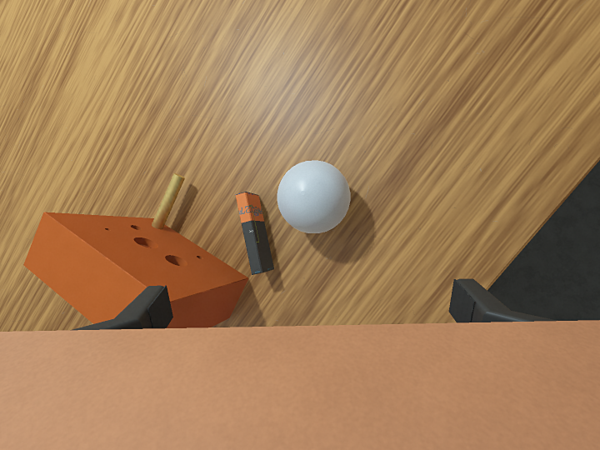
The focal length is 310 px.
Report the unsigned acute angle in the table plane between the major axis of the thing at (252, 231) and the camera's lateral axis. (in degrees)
77

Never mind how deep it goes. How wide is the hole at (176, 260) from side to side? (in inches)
0.7

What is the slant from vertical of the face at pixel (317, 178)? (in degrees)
61

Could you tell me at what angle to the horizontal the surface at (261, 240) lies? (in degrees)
90

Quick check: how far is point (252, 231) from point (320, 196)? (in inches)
2.8

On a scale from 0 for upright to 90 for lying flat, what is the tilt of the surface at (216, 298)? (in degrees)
0

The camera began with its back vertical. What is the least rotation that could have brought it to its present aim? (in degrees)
72

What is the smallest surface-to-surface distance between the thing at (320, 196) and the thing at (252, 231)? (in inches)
1.1

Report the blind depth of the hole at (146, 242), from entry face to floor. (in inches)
0.2

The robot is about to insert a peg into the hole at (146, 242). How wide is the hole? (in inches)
0.7

